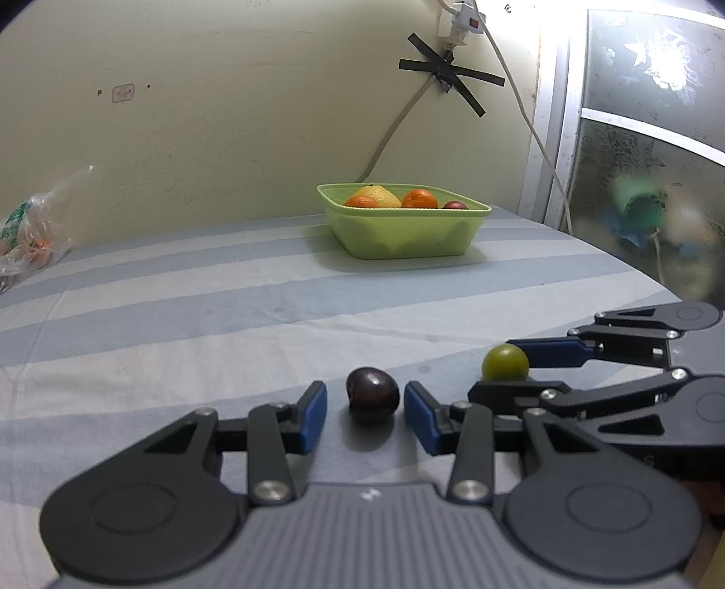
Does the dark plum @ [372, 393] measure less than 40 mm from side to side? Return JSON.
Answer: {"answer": true}
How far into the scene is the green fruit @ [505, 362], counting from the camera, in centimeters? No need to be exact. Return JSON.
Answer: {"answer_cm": 17}
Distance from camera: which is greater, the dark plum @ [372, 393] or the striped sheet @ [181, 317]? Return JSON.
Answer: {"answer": "striped sheet"}
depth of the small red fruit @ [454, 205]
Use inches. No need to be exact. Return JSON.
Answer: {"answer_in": 13}
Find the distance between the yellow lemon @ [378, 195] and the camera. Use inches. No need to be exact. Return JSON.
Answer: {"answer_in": 13}
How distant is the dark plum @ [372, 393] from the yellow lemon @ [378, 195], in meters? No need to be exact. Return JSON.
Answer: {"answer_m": 0.24}
